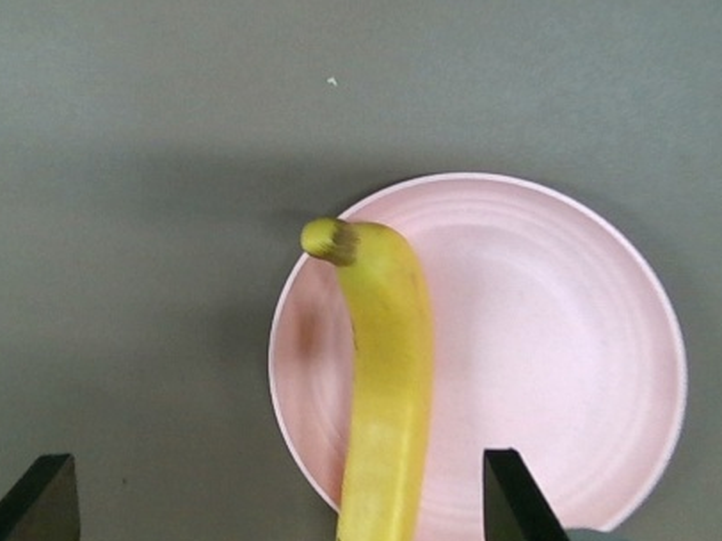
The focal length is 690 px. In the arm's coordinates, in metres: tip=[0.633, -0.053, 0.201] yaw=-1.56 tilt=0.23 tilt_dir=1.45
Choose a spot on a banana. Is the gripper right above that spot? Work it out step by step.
Banana: pixel (376, 258)
Spot straight below the gripper: (376, 315)
Error right in the picture ≈ 0.000 m
Error up in the picture ≈ 0.026 m
Picture right, in the arm's axes = (cos(yaw), sin(yaw)) = (cos(-1.56), sin(-1.56)) = (0.011, -1.000)
Picture up, in the arm's axes = (-sin(yaw), cos(yaw)) = (1.000, 0.011)
Move = error right · picture right + error up · picture up = 0.000 · (0.011, -1.000) + 0.026 · (1.000, 0.011) = (0.026, 0.000) m
Goal = tip + move = (0.633, -0.053) + (0.026, 0.000) = (0.659, -0.053) m
Length of the move = √(0.026² + 0.000²) = 0.026 m
Lined up (within 0.02 m)? 0.026 ≥ 0.02, so no
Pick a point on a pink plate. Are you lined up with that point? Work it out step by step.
Pink plate: pixel (561, 351)
Spot straight below the gripper: (376, 315)
Error right in the picture ≈ 0.085 m
Error up in the picture ≈ -0.025 m
Picture right, in the arm's axes = (cos(yaw), sin(yaw)) = (cos(-1.56), sin(-1.56)) = (0.011, -1.000)
Picture up, in the arm's axes = (-sin(yaw), cos(yaw)) = (1.000, 0.011)
Move = error right · picture right + error up · picture up = 0.085 · (0.011, -1.000) + (-0.025) · (1.000, 0.011) = (-0.024, -0.085) m
Goal = tip + move = (0.633, -0.053) + (-0.024, -0.085) = (0.609, -0.138) m
Length of the move = √((-0.024)² + (-0.085)²) = 0.088 m
Lined up (within 0.02 m)? 0.088 ≥ 0.02, so no
